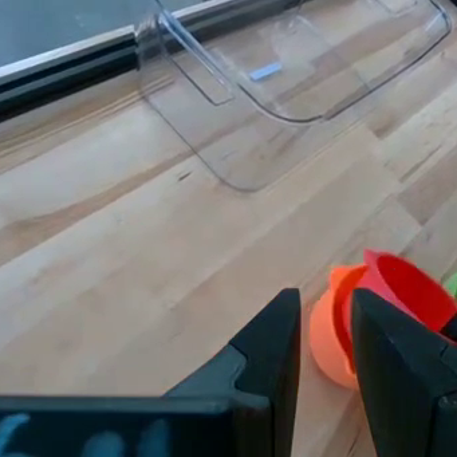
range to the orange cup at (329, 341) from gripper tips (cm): 18.3
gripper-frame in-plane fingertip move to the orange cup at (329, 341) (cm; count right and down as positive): 1.4, 10.7
